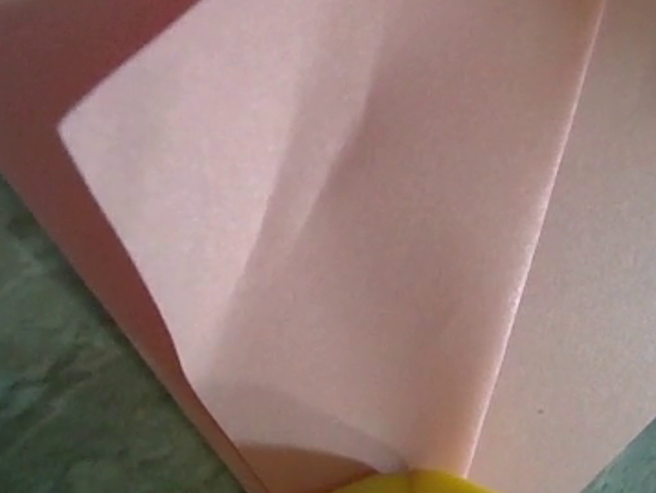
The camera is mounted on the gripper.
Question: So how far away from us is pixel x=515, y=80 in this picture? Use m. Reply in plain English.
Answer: Pixel x=515, y=80 lies at roughly 0.084 metres from the camera.

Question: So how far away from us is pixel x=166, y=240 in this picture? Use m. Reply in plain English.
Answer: Pixel x=166, y=240 lies at roughly 0.069 metres from the camera.

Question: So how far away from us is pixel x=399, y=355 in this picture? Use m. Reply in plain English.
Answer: Pixel x=399, y=355 lies at roughly 0.086 metres from the camera.

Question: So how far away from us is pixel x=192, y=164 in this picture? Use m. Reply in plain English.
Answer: Pixel x=192, y=164 lies at roughly 0.068 metres from the camera.

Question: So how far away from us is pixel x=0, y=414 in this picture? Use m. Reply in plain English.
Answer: Pixel x=0, y=414 lies at roughly 0.067 metres from the camera.

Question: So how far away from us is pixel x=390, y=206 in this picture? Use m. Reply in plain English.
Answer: Pixel x=390, y=206 lies at roughly 0.080 metres from the camera.

